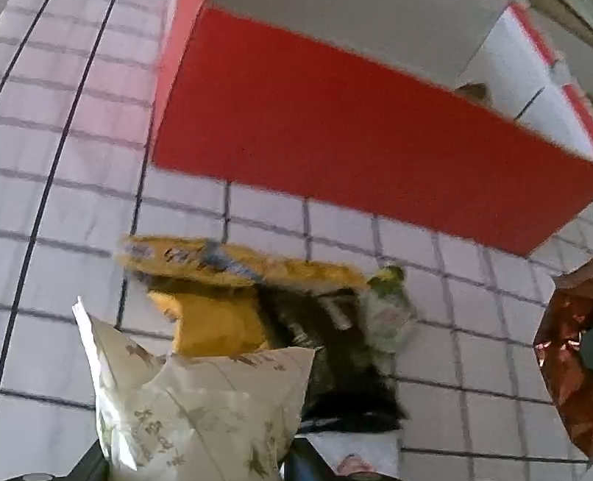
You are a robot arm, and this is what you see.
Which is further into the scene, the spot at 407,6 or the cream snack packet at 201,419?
The spot at 407,6
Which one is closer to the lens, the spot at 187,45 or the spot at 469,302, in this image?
The spot at 187,45
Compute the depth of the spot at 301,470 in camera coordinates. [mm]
116 millimetres
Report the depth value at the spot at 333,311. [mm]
253 millimetres
